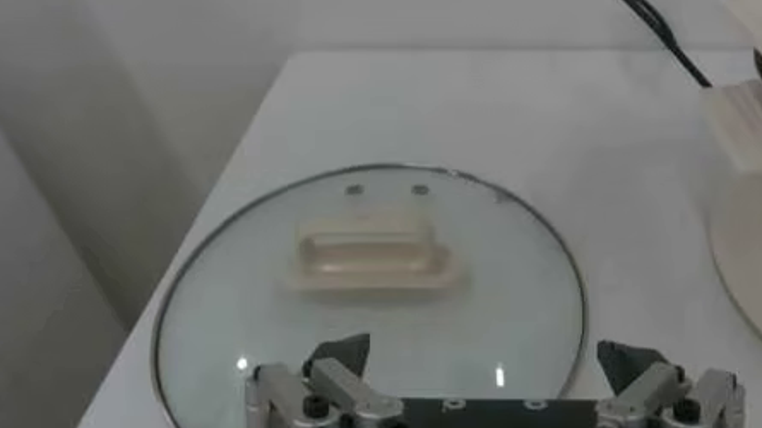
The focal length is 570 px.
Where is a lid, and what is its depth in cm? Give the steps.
Pixel: (396, 252)
Edges: (153, 371), (565, 247)
Apparent size = sqrt((565 - 153)^2 + (371 - 247)^2) = 430 px
Actual size: about 27.8 cm
Depth = focal length * actual size / apparent size = 570 * 27.8 / 430 = 36.9 cm
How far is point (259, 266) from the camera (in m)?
0.394
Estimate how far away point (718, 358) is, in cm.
34.2
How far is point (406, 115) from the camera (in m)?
0.543
